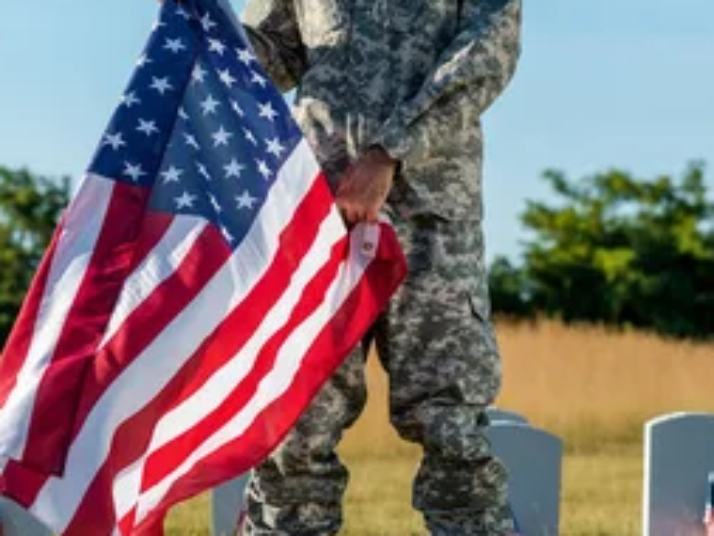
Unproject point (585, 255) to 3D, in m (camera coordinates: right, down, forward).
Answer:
(3.51, -0.20, 30.49)

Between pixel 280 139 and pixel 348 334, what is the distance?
1.77 feet

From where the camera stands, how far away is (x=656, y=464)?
8.76 m

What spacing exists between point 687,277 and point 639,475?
1643cm

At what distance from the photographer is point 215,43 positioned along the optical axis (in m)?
5.27

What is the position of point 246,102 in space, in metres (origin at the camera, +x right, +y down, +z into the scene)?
(-0.29, -0.44, 5.19)

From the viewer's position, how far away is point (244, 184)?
5158 mm

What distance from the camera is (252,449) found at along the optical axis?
4984 mm

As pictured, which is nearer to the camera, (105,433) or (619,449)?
(105,433)

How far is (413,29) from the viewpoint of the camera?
5212 mm

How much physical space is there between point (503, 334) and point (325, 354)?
1687cm

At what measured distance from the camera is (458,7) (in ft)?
17.3

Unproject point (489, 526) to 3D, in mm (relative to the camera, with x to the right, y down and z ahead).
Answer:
(357, 696, 5346)

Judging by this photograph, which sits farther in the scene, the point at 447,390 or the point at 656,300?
the point at 656,300

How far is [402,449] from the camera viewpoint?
15.8 meters

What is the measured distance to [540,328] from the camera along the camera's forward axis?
22.2 metres

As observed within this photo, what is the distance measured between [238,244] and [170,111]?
0.41m

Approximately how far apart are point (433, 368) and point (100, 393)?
0.87m

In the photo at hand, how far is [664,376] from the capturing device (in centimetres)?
2070

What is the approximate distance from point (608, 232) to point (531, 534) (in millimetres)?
22934

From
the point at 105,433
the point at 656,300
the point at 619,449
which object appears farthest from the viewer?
the point at 656,300

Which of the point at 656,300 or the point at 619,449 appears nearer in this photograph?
the point at 619,449

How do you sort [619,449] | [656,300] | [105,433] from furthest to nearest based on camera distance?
[656,300], [619,449], [105,433]
